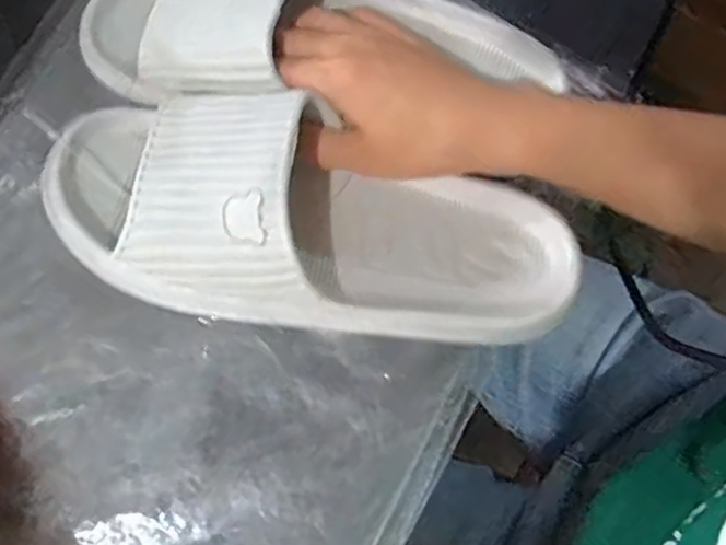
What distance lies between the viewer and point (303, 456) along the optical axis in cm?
33.6

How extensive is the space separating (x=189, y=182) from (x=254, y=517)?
0.161 meters

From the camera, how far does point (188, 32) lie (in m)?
0.346

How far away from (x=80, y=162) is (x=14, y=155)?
5.8cm

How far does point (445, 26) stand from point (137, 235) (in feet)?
0.664

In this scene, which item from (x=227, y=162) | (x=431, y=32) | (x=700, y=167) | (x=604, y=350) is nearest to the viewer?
(x=227, y=162)

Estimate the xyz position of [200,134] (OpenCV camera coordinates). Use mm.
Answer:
(-75, -64, 311)

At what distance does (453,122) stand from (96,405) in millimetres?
221

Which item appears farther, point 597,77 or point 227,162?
point 597,77

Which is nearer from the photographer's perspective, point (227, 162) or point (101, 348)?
point (227, 162)

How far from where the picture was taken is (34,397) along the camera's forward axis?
1.100ft

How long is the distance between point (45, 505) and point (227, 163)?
7.26 inches

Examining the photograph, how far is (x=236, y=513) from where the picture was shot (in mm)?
325

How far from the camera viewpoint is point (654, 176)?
0.330 metres

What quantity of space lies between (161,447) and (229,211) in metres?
0.124

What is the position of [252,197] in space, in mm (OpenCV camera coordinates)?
(-48, -32, 290)

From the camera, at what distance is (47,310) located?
0.348 metres

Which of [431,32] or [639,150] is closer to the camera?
[639,150]

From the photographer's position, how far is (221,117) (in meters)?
0.311

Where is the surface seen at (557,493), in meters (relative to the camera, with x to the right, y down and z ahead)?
(0.143, 0.163, 0.511)

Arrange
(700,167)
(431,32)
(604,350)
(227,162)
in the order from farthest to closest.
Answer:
(604,350), (431,32), (700,167), (227,162)

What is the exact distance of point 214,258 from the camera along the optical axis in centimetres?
29.6

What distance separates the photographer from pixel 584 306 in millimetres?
583
